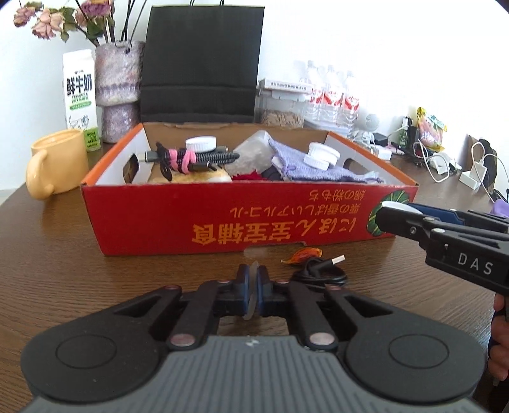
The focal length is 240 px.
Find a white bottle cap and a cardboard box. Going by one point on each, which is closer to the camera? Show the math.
White bottle cap: at (200, 144), depth ≈ 21.5 cm
Cardboard box: at (140, 217), depth ≈ 16.7 cm
Depths: 16.7 < 21.5
Closer: cardboard box
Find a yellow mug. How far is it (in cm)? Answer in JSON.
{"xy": [57, 168], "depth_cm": 24.5}
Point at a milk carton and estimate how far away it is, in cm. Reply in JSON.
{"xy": [78, 63], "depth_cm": 31.3}
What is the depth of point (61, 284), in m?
0.145
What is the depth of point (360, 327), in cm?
6.1
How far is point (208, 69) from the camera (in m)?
0.432
